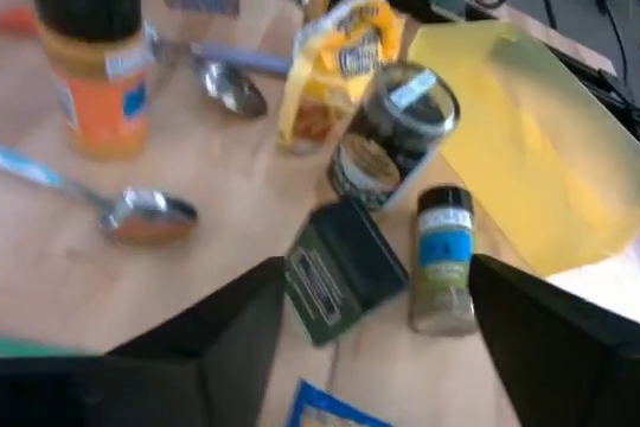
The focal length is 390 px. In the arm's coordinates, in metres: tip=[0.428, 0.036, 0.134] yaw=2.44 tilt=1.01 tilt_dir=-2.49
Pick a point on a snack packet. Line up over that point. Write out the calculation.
Snack packet: pixel (349, 42)
Where the gripper would land: (286, 381)
Error right in the picture ≈ 0.006 m
Error up in the picture ≈ 0.202 m
Picture right, in the arm's axes = (cos(yaw), sin(yaw)) = (cos(2.44), sin(2.44)) = (-0.764, 0.645)
Picture up, in the arm's axes = (-sin(yaw), cos(yaw)) = (-0.645, -0.764)
Move = error right × picture right + error up × picture up = 0.006 × (-0.764, 0.645) + 0.202 × (-0.645, -0.764) = (-0.135, -0.150) m
New position = tip + move = (0.428, 0.036) + (-0.135, -0.150) = (0.293, -0.114) m
Length of the move = √((-0.135)² + (-0.150)²) = 0.202 m
Already lined up (within 0.02 m)? 0.202 ≥ 0.02, so no
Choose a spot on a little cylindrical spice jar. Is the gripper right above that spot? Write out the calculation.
Little cylindrical spice jar: pixel (441, 300)
Where the gripper would land: (286, 381)
Error right in the picture ≈ 0.088 m
Error up in the picture ≈ 0.047 m
Picture right, in the arm's axes = (cos(yaw), sin(yaw)) = (cos(2.44), sin(2.44)) = (-0.764, 0.645)
Picture up, in the arm's axes = (-sin(yaw), cos(yaw)) = (-0.645, -0.764)
Move = error right × picture right + error up × picture up = 0.088 × (-0.764, 0.645) + 0.047 × (-0.645, -0.764) = (-0.098, 0.021) m
New position = tip + move = (0.428, 0.036) + (-0.098, 0.021) = (0.330, 0.057) m
Length of the move = √((-0.098)² + 0.021²) = 0.100 m
Lined up (within 0.02 m)? 0.100 ≥ 0.02, so no
